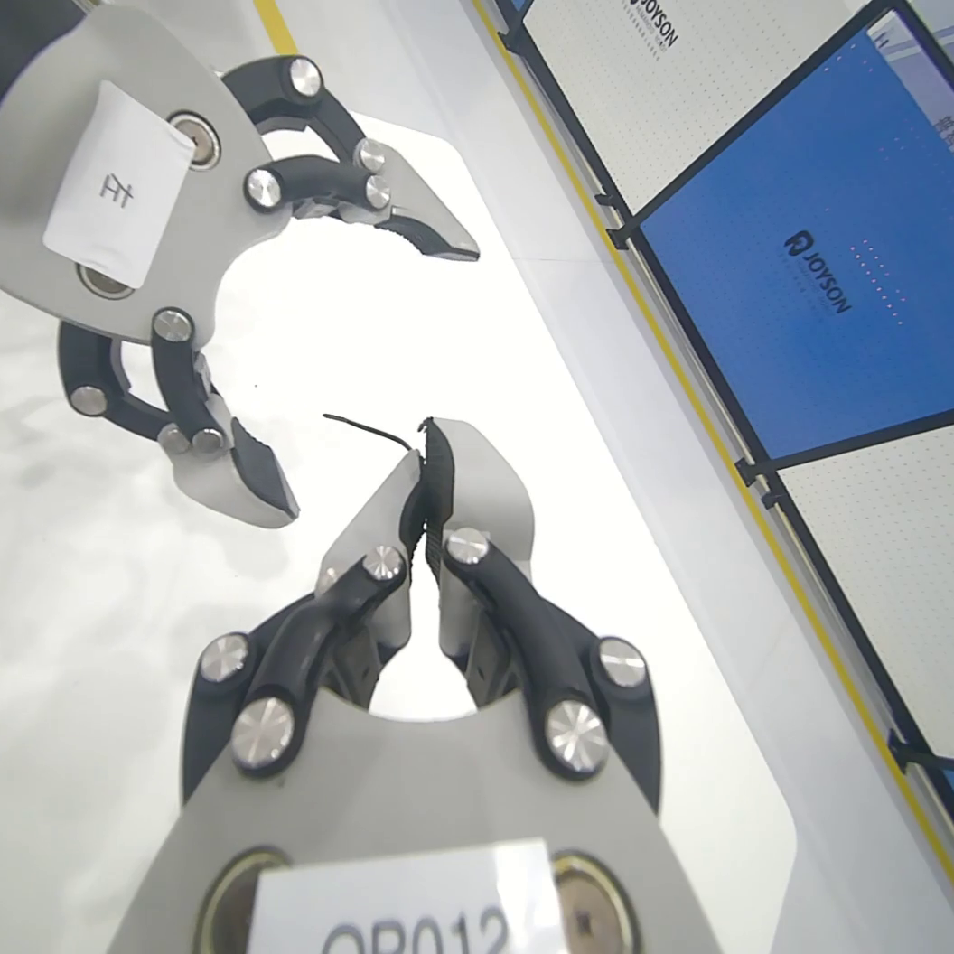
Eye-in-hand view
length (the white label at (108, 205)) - 1.5 inches.
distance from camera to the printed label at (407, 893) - 1.7 inches.
